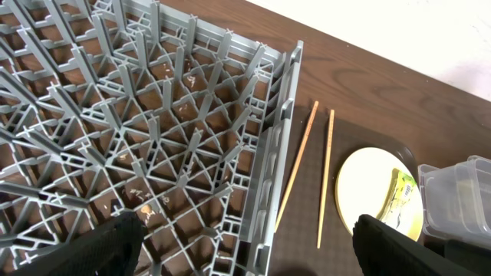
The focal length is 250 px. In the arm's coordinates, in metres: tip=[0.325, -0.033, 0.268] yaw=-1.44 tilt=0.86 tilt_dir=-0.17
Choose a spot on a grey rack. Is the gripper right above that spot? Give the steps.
Grey rack: at (147, 98)
Going straight down, the gripper lands at: (180, 228)
Offset right in the image: about -0.068 m
Offset up in the image: about 0.184 m
Image right, in the arm's axes = (cos(yaw), sin(yaw)) = (cos(-1.44), sin(-1.44)) = (0.130, -0.991)
Image up, in the arm's axes = (-sin(yaw), cos(yaw)) = (0.991, 0.130)
Move = offset right * image right + offset up * image up = -0.068 * (0.130, -0.991) + 0.184 * (0.991, 0.130) = (0.174, 0.091) m
New position = tip + move = (0.325, -0.033) + (0.174, 0.091) = (0.499, 0.058) m
Length of the move = sqrt(0.174^2 + 0.091^2) = 0.196 m
Lined up (within 0.02 m)? 0.196 >= 0.02, so no
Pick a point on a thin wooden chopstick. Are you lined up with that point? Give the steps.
Thin wooden chopstick: at (316, 103)
Going straight down, the gripper lands at: (180, 228)
Offset right in the image: about 0.220 m
Offset up in the image: about 0.219 m
Image right, in the arm's axes = (cos(yaw), sin(yaw)) = (cos(-1.44), sin(-1.44)) = (0.130, -0.991)
Image up, in the arm's axes = (-sin(yaw), cos(yaw)) = (0.991, 0.130)
Move = offset right * image right + offset up * image up = 0.220 * (0.130, -0.991) + 0.219 * (0.991, 0.130) = (0.246, -0.190) m
New position = tip + move = (0.325, -0.033) + (0.246, -0.190) = (0.571, -0.223) m
Length of the move = sqrt(0.246^2 + (-0.190)^2) = 0.311 m
Lined up (within 0.02 m)? 0.311 >= 0.02, so no
